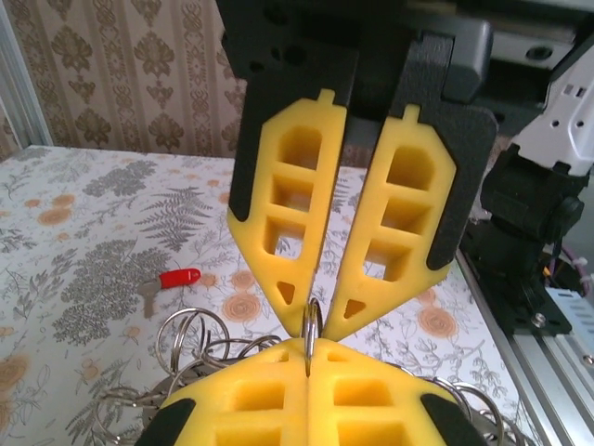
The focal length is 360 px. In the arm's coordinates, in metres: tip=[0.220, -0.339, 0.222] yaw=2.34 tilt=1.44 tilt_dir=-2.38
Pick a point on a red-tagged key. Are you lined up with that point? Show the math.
Red-tagged key: at (178, 278)
Going straight down, the gripper lands at: (307, 356)
Offset right in the picture ≈ -0.130 m
Offset up in the picture ≈ 0.236 m
Picture right, in the arm's axes = (cos(yaw), sin(yaw)) = (cos(2.34), sin(2.34)) = (-0.696, 0.718)
Picture up, in the arm's axes = (-sin(yaw), cos(yaw)) = (-0.718, -0.696)
Move = offset right * picture right + offset up * picture up = -0.130 * (-0.696, 0.718) + 0.236 * (-0.718, -0.696) = (-0.079, -0.258) m
Target = tip + move = (0.220, -0.339) + (-0.079, -0.258) = (0.141, -0.597) m
Distance to move = sqrt((-0.079)^2 + (-0.258)^2) = 0.270 m
Lined up (within 0.02 m)? 0.270 >= 0.02, so no
